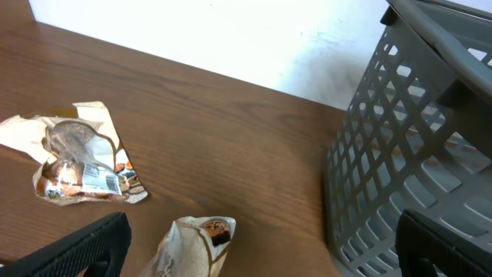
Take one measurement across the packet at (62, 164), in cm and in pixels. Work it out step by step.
Real size ≈ 12.7 cm
Edges: (32, 179), (118, 138)
Size in the image = √((118 - 32)² + (179 - 138)²) = 95 px
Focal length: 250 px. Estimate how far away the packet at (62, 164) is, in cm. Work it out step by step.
Depth = focal length · real size / size in the image = 250 · 12.7 / 95 = 33.4 cm
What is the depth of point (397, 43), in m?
0.245
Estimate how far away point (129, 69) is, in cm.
53.4
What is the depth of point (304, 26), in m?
0.514
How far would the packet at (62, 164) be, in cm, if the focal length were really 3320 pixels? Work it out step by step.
Depth = focal length · real size / size in the image = 3320 · 12.7 / 95 = 443.8 cm
